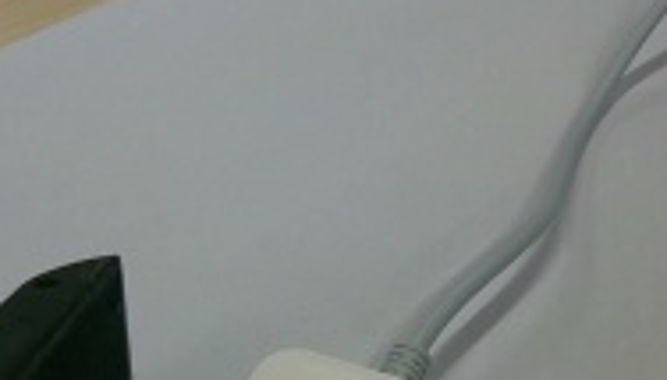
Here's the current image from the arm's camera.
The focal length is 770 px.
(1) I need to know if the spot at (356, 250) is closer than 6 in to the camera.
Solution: nope
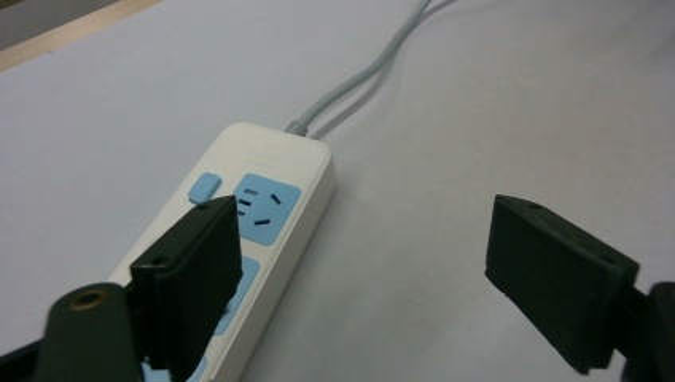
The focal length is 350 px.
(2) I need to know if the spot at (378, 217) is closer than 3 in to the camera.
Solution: nope
